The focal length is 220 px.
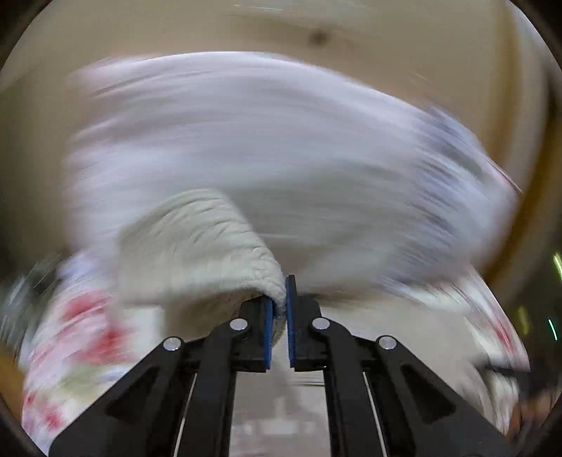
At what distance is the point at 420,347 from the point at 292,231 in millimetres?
319

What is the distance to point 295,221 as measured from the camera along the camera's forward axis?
11.02 inches

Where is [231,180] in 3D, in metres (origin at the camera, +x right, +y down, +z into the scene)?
(-0.057, -0.059, 0.241)

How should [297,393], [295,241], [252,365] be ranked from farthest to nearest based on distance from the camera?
[295,241]
[297,393]
[252,365]

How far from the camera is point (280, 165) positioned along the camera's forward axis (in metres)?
0.246

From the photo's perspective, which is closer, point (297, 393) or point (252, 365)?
point (252, 365)

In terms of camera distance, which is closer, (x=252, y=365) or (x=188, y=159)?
(x=252, y=365)

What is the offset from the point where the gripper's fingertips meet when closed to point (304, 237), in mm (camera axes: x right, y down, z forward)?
(33, -26, 160)

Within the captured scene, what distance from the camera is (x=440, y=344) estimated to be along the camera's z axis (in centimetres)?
29.7

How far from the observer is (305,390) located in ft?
0.696

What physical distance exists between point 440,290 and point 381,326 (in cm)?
27.4

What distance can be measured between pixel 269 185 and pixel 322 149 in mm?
80

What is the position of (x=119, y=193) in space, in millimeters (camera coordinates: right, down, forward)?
(-198, -47, 209)

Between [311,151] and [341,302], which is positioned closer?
[311,151]

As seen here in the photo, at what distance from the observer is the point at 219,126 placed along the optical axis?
0.220 metres

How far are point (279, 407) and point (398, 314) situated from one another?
0.282 metres

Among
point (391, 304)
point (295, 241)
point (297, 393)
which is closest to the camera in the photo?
point (297, 393)

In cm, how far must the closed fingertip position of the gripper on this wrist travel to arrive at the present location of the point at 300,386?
17.8

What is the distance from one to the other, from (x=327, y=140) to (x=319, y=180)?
53mm

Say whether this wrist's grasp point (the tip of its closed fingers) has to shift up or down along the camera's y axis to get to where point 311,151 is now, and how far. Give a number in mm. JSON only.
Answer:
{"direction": "up", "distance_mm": 132}

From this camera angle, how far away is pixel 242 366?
6.4cm

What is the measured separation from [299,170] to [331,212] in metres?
0.074

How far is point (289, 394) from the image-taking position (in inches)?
8.00

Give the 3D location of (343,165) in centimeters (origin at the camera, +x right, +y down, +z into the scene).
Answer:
(8.0, -8.4, 25.9)

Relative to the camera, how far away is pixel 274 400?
7.63 inches

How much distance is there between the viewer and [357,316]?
0.325 meters

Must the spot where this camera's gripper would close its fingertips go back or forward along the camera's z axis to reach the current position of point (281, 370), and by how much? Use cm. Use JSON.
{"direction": "forward", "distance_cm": 9.7}
